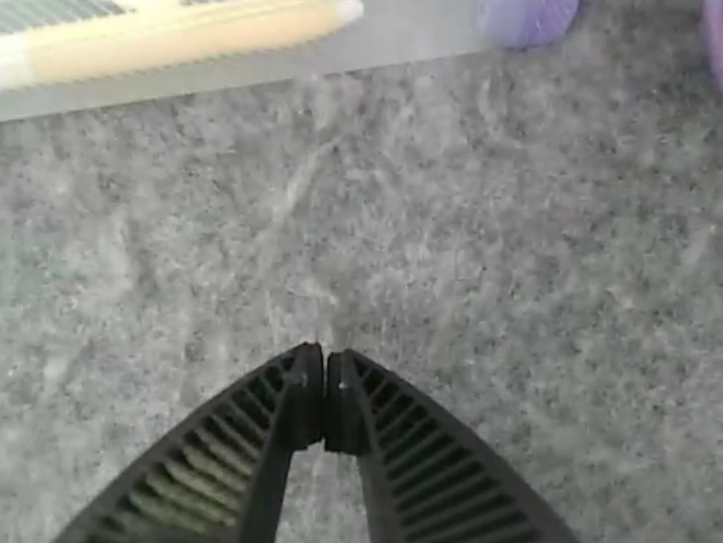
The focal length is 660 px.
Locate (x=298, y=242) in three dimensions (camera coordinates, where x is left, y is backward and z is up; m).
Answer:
(0.014, -0.142, 0.006)

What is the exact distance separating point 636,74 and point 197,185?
0.099m

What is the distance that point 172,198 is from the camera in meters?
0.144

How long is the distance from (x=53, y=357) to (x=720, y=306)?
0.466 ft

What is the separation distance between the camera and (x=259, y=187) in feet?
0.467

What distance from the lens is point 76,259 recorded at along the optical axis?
144 mm

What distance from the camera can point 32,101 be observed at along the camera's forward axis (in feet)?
0.461

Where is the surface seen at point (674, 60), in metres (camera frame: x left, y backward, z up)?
(-0.068, -0.143, 0.046)

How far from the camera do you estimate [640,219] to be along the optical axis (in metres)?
0.141

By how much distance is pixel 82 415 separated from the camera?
14.1 cm

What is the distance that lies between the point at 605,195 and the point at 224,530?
10.2 cm

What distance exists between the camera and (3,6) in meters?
0.139

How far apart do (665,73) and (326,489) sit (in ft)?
0.379

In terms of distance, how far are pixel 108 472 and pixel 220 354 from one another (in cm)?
3.4

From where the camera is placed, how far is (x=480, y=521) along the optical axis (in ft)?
0.299

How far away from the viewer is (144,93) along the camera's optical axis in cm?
14.1

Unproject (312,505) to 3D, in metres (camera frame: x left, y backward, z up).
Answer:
(0.010, -0.139, -0.049)
